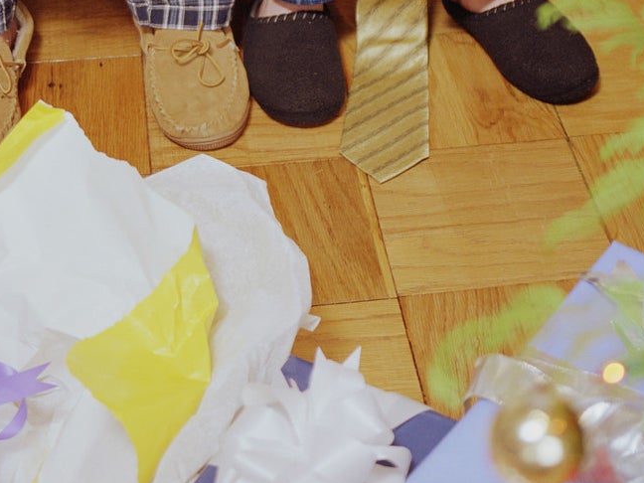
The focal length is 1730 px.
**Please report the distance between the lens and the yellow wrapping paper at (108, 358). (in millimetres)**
1384 millimetres from the camera.

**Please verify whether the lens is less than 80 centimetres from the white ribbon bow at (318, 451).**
No.

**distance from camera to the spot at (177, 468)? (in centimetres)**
Somewhere near 140.1 centimetres.

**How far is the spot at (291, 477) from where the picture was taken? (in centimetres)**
It's 134.7 centimetres away.

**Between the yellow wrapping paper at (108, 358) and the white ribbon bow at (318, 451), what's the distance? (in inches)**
About 7.3 inches apart.

